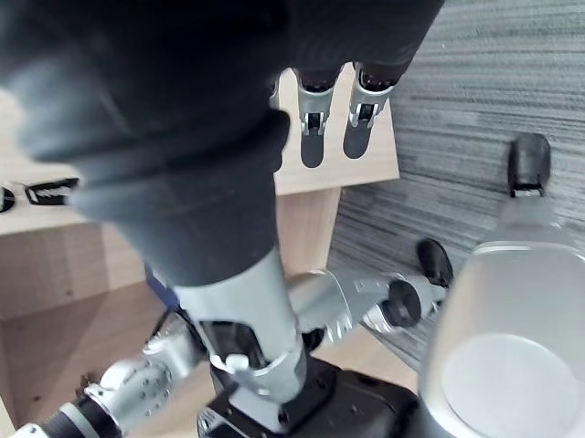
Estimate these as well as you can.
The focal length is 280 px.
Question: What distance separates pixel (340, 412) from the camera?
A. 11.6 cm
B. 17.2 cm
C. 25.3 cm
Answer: B

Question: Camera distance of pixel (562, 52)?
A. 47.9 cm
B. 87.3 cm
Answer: A

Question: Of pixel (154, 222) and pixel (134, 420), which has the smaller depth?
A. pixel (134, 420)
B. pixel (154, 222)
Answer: B

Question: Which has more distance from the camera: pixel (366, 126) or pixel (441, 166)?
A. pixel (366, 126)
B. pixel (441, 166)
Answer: B

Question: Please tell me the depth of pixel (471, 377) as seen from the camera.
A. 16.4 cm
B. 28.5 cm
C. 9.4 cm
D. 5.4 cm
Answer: A

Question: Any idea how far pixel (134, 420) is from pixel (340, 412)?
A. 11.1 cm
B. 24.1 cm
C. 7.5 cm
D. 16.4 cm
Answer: B

